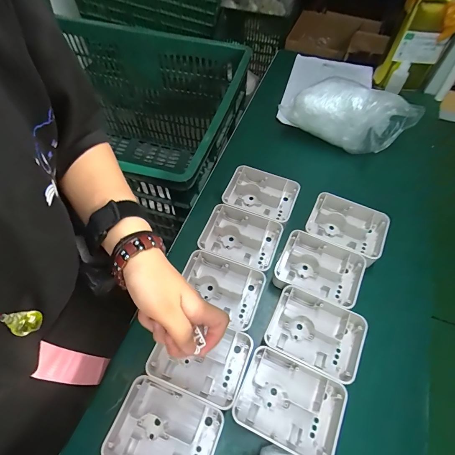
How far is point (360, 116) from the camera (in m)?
0.551
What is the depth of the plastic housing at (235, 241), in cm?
51.4
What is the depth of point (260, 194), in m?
0.541
